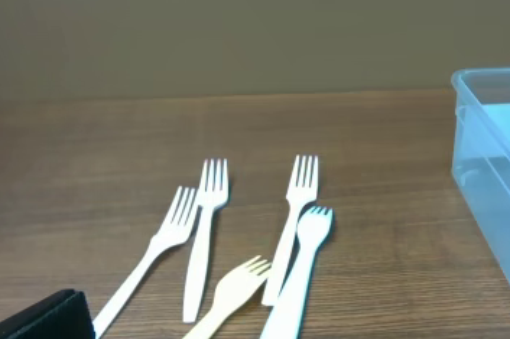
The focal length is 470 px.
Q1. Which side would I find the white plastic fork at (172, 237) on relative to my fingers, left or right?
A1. Left.

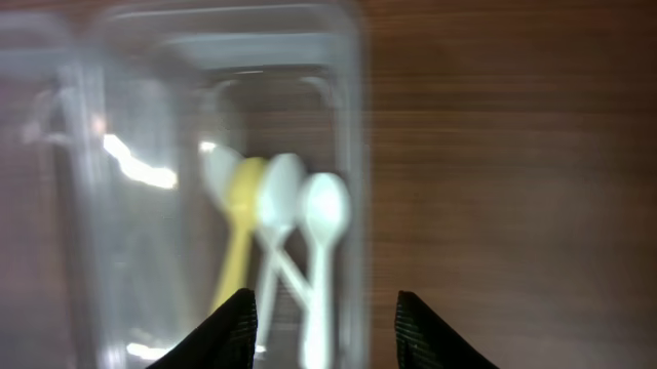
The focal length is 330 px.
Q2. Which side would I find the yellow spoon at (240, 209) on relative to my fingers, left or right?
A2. Left.

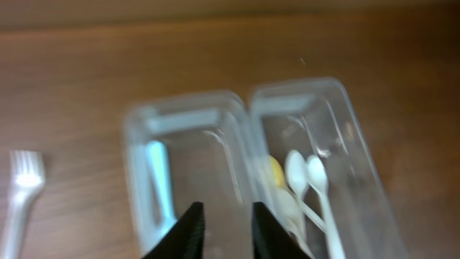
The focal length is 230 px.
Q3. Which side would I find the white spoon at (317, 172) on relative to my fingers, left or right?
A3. Right.

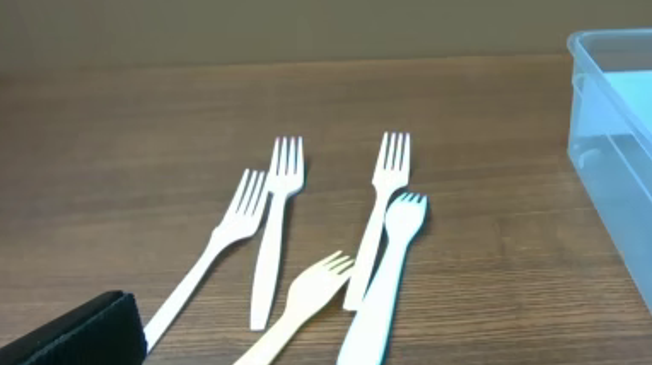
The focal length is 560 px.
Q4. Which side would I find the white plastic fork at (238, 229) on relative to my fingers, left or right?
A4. Left.

